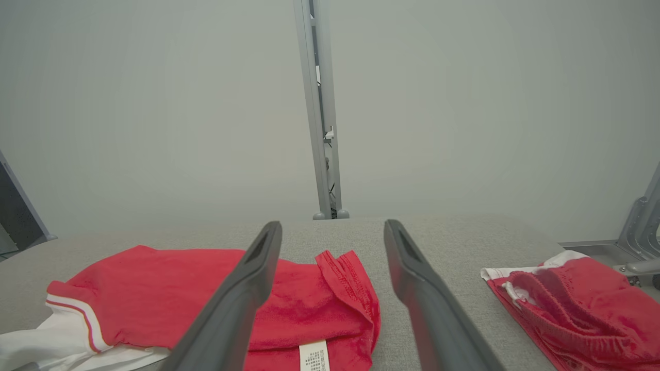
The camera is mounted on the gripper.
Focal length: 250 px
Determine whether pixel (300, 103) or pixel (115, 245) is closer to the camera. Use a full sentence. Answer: Of the two, pixel (300, 103) and pixel (115, 245), the one nearest the camera is pixel (115, 245).
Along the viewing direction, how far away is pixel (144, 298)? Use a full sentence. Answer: In this image, the depth of pixel (144, 298) is roughly 279 mm.
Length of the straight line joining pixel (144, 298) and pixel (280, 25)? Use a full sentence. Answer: The Euclidean distance from pixel (144, 298) to pixel (280, 25) measures 635 mm.
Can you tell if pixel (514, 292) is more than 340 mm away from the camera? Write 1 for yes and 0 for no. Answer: 0
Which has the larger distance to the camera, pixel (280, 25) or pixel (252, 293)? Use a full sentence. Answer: Measured from the camera, the farther of pixel (280, 25) and pixel (252, 293) is pixel (280, 25).
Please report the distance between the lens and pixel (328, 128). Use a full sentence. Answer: Pixel (328, 128) has a depth from the camera of 714 mm.
